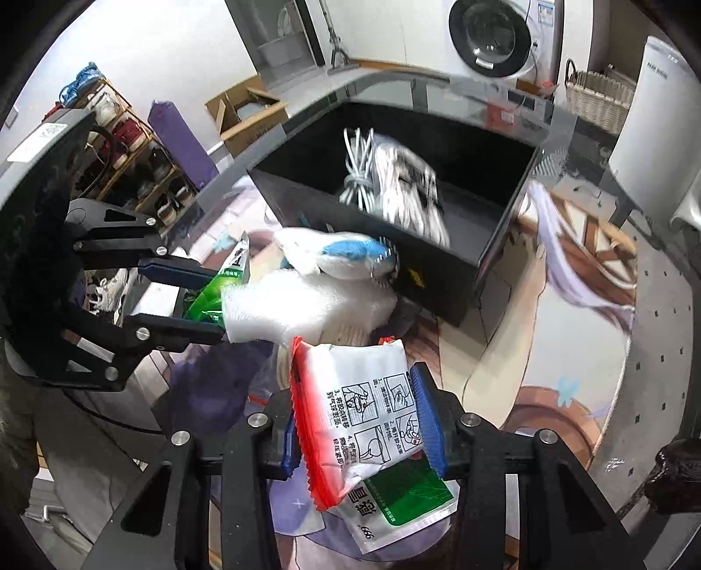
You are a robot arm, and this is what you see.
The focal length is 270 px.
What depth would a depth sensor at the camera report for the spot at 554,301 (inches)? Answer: About 6.2 inches
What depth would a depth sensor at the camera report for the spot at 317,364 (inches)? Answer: About 3.5 inches
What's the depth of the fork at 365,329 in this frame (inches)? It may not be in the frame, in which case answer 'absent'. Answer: absent
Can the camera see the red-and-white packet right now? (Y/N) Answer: Y
